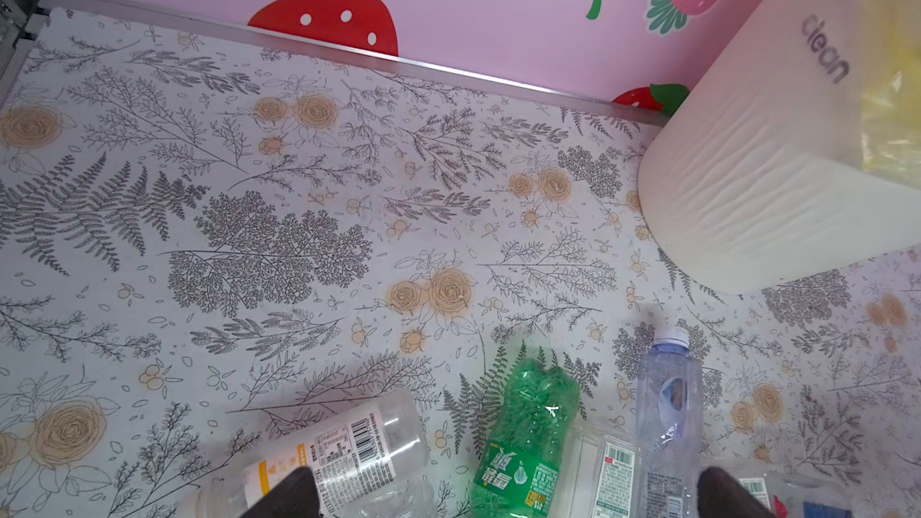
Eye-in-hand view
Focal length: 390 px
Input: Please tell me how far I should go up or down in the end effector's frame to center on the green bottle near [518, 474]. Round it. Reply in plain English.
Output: It's 16 centimetres down.
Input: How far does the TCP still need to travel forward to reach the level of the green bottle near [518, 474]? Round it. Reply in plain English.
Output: The green bottle near [518, 474]: 13 centimetres.
